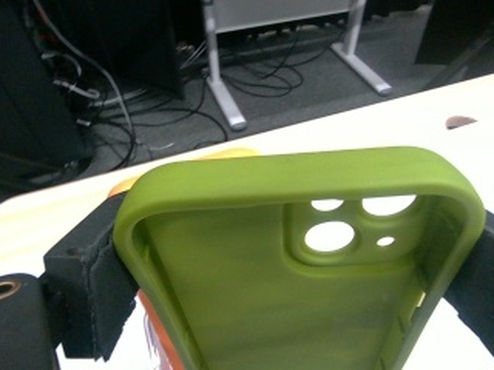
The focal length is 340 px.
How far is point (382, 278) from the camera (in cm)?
8.8
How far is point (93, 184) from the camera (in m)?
0.369
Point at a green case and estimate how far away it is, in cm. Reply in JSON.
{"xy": [269, 304], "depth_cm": 9.5}
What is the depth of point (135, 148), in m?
1.350
